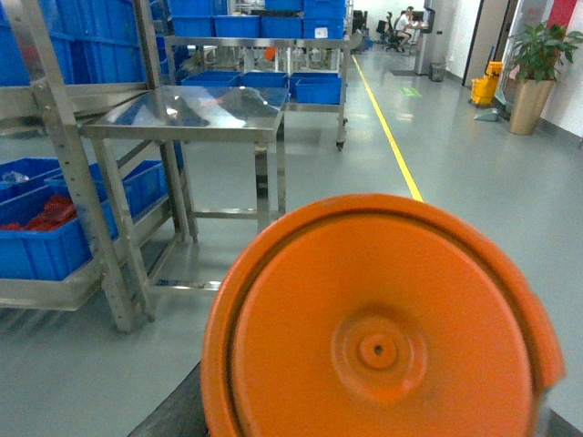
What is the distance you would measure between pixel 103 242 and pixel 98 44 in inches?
26.89

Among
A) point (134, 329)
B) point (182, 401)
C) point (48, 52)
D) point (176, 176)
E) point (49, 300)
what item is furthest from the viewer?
point (176, 176)

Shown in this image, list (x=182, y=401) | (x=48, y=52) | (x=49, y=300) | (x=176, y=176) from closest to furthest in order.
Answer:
(x=182, y=401) < (x=48, y=52) < (x=49, y=300) < (x=176, y=176)

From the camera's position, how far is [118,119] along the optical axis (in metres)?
1.082

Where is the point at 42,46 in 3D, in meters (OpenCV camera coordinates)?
(-0.614, -0.431, 0.870)

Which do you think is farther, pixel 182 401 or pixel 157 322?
pixel 157 322

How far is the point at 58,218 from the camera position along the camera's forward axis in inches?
52.50

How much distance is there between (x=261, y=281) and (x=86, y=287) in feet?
4.213

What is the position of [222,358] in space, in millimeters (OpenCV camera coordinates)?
(-16, 28, 76)

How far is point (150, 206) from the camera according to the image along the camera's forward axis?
5.679 ft

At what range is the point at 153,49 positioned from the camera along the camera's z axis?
1452 millimetres

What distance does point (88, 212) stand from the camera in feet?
3.598

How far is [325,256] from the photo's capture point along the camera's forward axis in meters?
0.081

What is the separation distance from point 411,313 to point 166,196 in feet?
6.250

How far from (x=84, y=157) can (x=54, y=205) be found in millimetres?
521

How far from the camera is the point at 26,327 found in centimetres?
141.6

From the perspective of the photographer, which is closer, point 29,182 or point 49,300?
point 49,300

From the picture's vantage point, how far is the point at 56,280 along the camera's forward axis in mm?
1082

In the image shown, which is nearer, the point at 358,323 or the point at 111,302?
the point at 358,323

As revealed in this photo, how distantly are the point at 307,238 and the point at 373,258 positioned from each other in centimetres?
1.5

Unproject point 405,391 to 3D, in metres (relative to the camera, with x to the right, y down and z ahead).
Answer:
(0.023, 0.035, 0.078)

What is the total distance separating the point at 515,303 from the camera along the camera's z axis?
2.86 inches

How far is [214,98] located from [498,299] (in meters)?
1.426
